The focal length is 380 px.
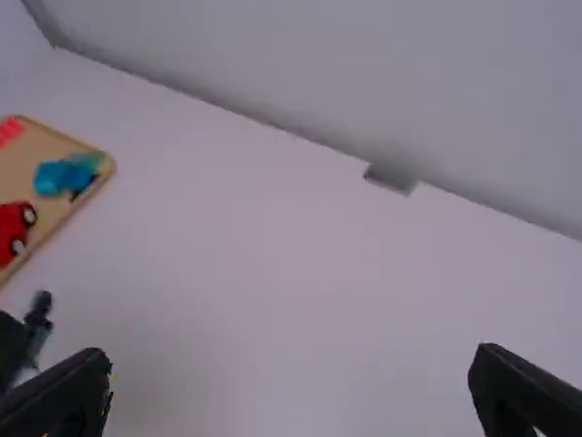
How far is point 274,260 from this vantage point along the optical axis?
1.471 feet

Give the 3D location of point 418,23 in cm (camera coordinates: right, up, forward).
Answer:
(12.5, 19.0, 37.4)

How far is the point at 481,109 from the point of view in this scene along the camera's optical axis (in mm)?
404

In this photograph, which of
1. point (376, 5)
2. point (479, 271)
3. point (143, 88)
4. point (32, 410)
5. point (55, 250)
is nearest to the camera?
point (32, 410)

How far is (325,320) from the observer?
1.317ft

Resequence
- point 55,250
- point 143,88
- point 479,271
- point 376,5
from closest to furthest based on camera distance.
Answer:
point 376,5 < point 479,271 < point 55,250 < point 143,88

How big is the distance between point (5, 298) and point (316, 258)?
0.382 m

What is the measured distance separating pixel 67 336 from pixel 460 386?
1.370ft

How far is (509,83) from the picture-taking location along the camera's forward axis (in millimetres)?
368

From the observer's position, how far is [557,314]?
38.1cm

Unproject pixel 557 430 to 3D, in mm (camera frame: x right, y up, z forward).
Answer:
(46, -37, 65)

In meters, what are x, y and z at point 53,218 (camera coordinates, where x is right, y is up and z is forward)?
(-0.326, 0.001, 0.517)

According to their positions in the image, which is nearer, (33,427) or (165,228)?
(33,427)

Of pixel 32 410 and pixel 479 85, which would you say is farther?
pixel 479 85

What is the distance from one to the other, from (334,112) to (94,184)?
35.0cm

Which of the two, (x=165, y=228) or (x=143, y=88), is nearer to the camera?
(x=165, y=228)

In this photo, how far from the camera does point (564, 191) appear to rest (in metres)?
0.421

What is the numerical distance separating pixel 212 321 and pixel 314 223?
167mm

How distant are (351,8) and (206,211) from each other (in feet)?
0.954

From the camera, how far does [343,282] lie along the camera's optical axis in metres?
0.424

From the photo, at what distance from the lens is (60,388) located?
74 mm

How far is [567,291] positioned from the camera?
39.3 cm

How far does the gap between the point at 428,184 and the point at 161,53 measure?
0.483 meters
